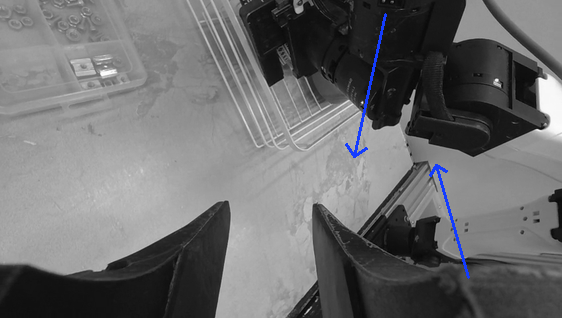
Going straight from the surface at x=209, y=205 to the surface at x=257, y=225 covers 0.09 m.
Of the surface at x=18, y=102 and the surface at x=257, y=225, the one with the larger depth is the surface at x=257, y=225.
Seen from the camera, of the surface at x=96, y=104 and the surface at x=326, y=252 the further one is the surface at x=96, y=104.
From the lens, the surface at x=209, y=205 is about 0.39 m away.
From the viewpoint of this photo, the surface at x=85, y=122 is 0.31 m away.
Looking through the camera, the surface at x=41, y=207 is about 0.28 m away.
